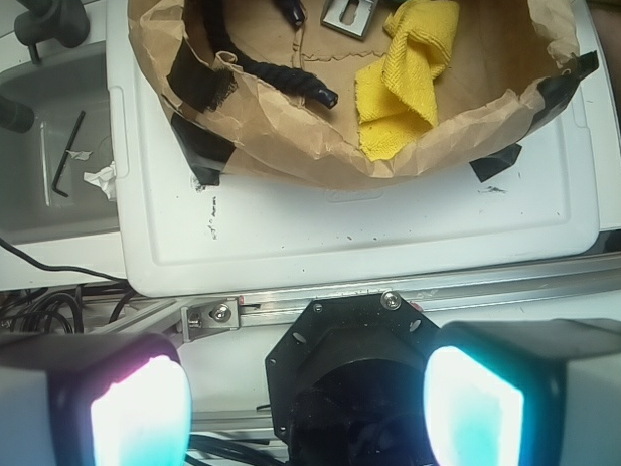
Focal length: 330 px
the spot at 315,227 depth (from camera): 309 mm
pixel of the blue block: blue block not visible
